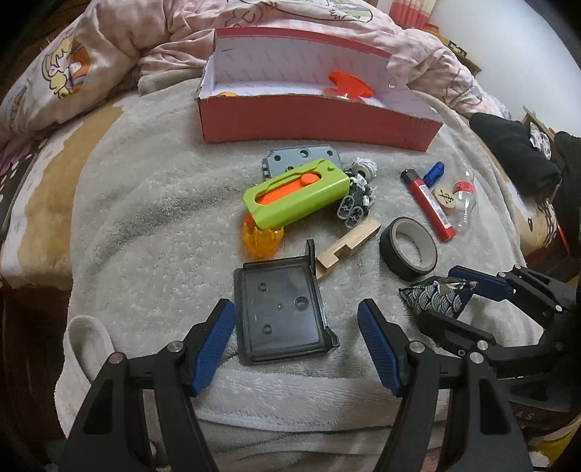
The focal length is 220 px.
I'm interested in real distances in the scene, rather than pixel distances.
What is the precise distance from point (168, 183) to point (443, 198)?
0.252 m

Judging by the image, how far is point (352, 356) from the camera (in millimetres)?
117

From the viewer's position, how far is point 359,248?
0.499ft

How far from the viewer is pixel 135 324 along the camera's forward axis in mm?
105

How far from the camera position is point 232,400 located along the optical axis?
8.5 centimetres

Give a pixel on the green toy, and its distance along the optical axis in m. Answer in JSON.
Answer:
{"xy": [295, 194], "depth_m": 0.138}

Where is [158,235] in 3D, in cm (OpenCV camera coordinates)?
(-9.4, -0.5, 13.4)

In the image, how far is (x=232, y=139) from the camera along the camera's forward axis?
184 millimetres

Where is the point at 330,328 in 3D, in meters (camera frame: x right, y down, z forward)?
(0.021, 0.050, 0.124)

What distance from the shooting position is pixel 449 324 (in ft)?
0.332

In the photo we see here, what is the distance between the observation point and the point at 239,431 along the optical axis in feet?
0.279

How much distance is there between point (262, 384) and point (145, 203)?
0.138 metres

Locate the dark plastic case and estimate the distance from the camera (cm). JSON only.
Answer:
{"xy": [281, 312], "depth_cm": 11.6}

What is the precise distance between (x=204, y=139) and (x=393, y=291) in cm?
20.1

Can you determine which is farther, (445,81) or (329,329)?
(445,81)

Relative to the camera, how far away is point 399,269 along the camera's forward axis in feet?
0.474

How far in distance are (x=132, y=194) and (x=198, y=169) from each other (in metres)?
0.057

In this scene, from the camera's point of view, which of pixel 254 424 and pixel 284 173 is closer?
pixel 254 424

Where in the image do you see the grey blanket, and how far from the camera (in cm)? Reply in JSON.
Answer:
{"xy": [152, 225], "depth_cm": 13.4}

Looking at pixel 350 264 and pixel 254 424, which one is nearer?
pixel 254 424
